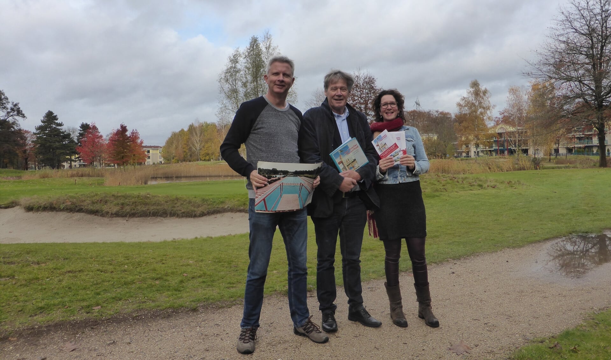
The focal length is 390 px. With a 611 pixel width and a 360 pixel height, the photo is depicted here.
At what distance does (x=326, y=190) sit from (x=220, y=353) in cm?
162

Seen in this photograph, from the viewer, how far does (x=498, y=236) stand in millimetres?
8484

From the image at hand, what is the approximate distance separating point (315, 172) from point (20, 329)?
3074 mm

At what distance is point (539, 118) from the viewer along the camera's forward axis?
32.3m

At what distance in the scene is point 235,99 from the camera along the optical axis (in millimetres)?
37781

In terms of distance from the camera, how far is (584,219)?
10242 millimetres

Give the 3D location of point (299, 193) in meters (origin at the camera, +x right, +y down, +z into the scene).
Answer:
(-0.05, 0.12, 3.37)

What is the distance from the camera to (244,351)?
10.3 feet

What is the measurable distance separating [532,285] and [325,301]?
2.89 metres

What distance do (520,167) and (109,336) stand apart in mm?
32115

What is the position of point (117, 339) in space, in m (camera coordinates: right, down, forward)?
(-1.64, 1.40, 3.44)

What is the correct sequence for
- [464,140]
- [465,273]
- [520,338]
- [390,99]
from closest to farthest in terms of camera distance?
[520,338], [390,99], [465,273], [464,140]

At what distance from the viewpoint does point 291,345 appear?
10.9ft

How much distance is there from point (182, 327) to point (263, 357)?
1.03 metres

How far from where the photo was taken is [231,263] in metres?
6.74

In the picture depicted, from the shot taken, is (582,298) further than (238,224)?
No

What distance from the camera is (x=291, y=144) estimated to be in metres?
3.52

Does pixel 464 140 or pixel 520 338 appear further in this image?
pixel 464 140

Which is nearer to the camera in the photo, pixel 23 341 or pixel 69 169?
pixel 23 341

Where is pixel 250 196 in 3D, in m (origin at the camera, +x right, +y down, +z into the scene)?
(-0.49, 0.14, 3.54)

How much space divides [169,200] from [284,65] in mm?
11532

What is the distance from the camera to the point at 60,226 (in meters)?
12.3

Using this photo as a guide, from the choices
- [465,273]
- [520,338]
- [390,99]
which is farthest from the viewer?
[465,273]
